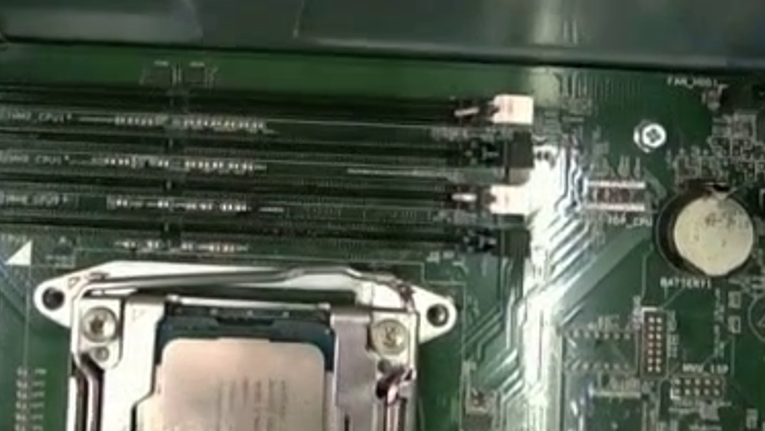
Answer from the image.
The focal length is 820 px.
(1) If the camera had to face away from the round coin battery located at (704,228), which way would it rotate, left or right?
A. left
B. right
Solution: A
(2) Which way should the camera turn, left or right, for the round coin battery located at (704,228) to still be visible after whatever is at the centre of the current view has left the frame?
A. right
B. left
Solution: A
